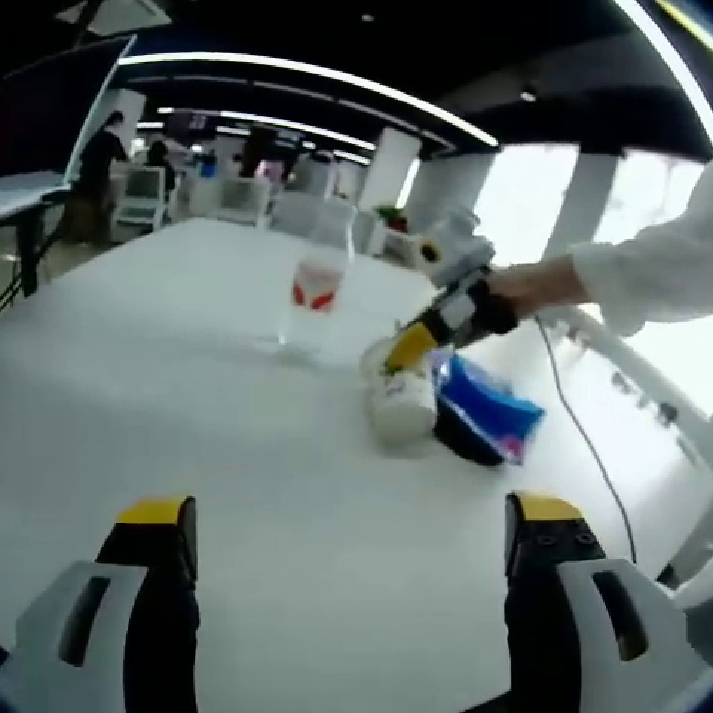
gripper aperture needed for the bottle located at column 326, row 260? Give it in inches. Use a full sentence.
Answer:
The estimated width of the bottle located at column 326, row 260 is 1.9 in.
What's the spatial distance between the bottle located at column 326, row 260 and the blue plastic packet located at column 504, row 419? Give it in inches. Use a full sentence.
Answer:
The estimated distance from the blue plastic packet located at column 504, row 419 to the bottle located at column 326, row 260 is 9.8 in.
